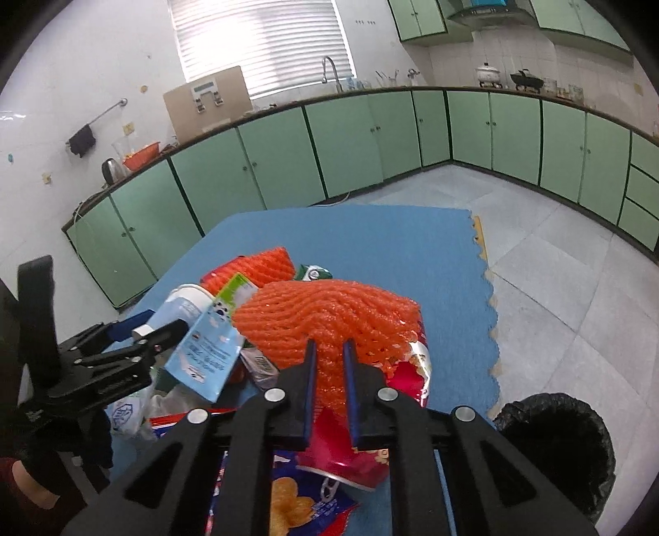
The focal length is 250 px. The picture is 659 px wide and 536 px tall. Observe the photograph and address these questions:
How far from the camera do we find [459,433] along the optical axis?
0.056m

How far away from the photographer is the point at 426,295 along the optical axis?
9.85 inches

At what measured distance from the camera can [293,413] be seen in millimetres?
72

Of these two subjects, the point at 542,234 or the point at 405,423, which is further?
the point at 542,234

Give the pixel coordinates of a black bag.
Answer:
(560, 450)

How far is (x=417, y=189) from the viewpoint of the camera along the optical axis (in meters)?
1.735

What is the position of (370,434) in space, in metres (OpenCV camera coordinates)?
(0.012, 0.044, 0.063)

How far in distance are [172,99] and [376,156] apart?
1.529 meters

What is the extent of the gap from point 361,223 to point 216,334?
0.288 metres

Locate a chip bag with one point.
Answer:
(297,503)

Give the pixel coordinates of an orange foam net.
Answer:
(330, 318)

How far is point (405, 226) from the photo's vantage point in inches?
14.51

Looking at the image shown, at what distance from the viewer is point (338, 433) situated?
13.0 centimetres

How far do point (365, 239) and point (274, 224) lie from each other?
0.213m

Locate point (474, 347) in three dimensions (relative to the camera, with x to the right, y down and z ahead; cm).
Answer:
(12.5, 5.7, 18.8)

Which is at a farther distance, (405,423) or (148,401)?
(148,401)

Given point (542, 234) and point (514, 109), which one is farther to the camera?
point (514, 109)

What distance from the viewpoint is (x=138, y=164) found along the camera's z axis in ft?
3.383

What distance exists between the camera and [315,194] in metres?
1.687

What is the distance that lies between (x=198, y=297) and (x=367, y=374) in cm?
18.7

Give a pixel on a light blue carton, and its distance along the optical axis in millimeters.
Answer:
(210, 351), 193 millimeters
